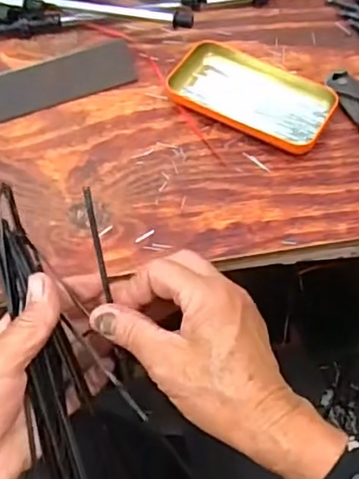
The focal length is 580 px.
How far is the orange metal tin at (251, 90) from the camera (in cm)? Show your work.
Edges: (178, 62), (325, 127)
Actual span ≈ 14.5 cm
Span in pixels = √((325 - 178)² + (127 - 62)²) = 161 px
Depth = focal length × actual span / span in pixels = 580 × 14.5 / 161 = 52.2 cm
